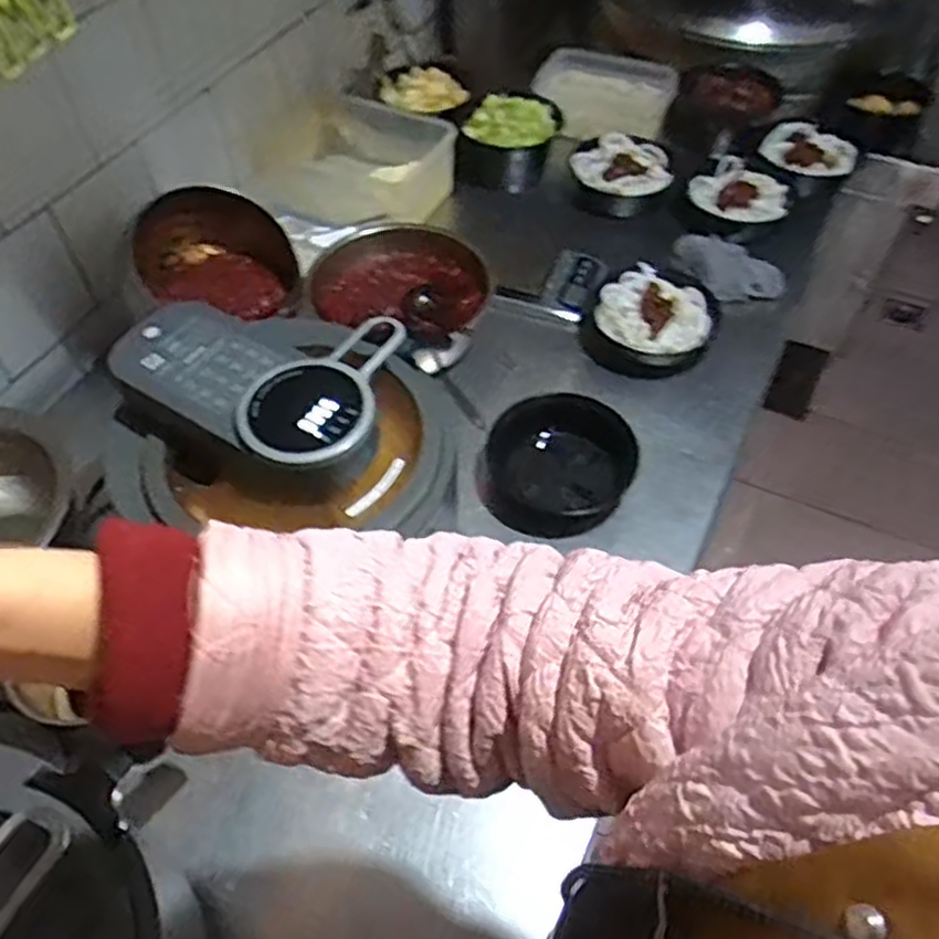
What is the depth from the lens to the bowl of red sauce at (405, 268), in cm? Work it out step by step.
Opposite edges: (306, 276), (492, 288)
Physical size parallel to the image plane ≈ 25.3 cm
Size in the image = √((492 - 306)² + (288 - 276)²) = 186 px
Focal length ≈ 790 px
Distance = focal length · physical size / size in the image = 790 · 25.3 / 186 = 107.5 cm
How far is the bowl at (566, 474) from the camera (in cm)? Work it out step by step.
Opposite edges: (476, 463), (639, 463)
Physical size parallel to the image plane ≈ 19.1 cm
Size in the image = 639 - 476 = 163 px
Distance = focal length · physical size / size in the image = 790 · 19.1 / 163 = 92.6 cm
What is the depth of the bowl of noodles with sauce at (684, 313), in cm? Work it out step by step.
Opposite edges: (578, 324), (719, 324)
Physical size parallel to the image plane ≈ 19.1 cm
Size in the image = 719 - 578 = 141 px
Distance = focal length · physical size / size in the image = 790 · 19.1 / 141 = 107.0 cm
